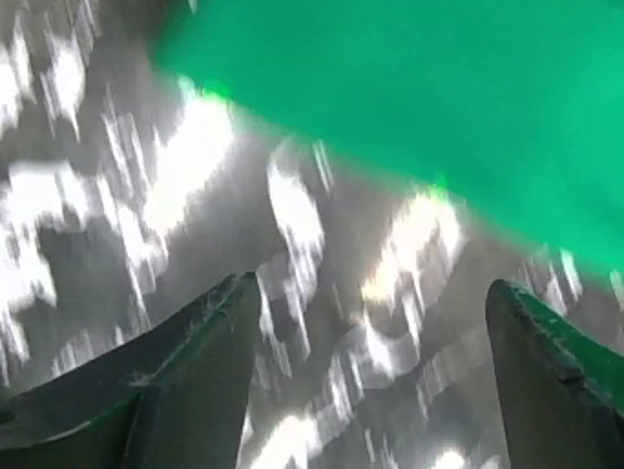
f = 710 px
- nearer to lens (point (593, 398) / point (530, 77)): point (593, 398)
- Distance (point (528, 30), point (156, 380)) (cm): 19
- point (495, 455)/point (165, 15) farther from lens: point (495, 455)
- nearer to lens (point (156, 380) / point (2, 145)): point (156, 380)
- point (528, 30) depth (from camera) (cm): 23
